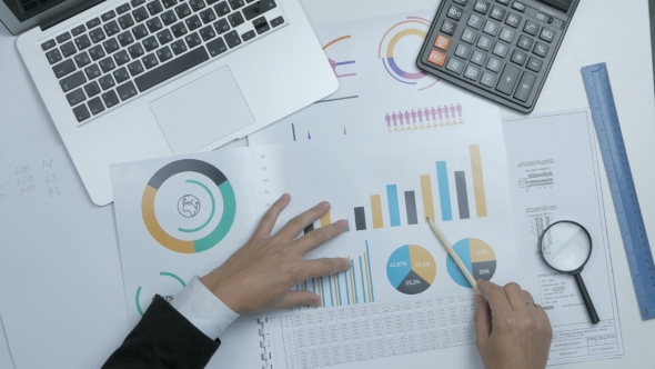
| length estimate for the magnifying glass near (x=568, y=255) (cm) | 12.8 |
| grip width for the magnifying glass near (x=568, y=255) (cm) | 5.5 |
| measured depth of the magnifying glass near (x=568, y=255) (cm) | 101.4 |
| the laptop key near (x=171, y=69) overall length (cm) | 8.9 |
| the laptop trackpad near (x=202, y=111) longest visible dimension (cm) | 10.3 |
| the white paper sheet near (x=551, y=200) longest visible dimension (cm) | 29.4 |
